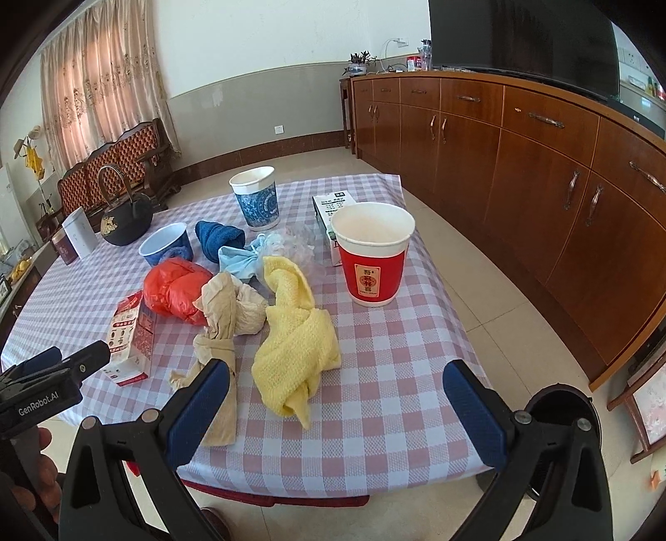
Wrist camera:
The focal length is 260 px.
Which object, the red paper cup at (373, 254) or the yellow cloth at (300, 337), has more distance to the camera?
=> red paper cup
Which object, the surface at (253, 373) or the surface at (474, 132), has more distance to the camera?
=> surface at (474, 132)
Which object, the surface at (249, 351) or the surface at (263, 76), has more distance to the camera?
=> surface at (263, 76)
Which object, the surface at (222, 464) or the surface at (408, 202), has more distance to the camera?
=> surface at (408, 202)
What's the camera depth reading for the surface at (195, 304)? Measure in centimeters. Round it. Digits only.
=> 22
